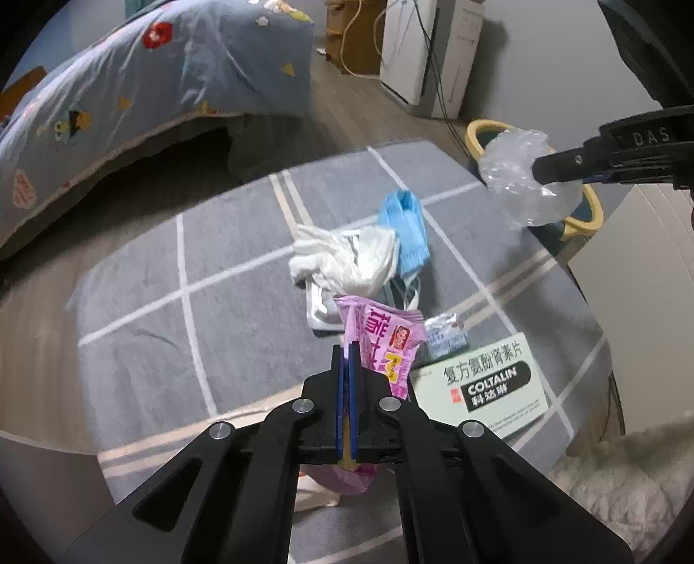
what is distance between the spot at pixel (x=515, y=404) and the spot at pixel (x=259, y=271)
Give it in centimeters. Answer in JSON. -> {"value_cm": 23.3}
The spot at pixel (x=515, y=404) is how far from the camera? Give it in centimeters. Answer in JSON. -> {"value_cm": 15.3}
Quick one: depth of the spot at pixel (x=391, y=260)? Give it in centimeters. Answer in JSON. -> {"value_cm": 18.9}
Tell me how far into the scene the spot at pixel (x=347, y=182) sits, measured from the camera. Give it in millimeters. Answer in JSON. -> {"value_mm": 282}
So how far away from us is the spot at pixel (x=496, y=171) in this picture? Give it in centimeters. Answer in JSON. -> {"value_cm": 14.9}
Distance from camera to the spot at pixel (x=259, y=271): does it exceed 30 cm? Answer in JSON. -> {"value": false}
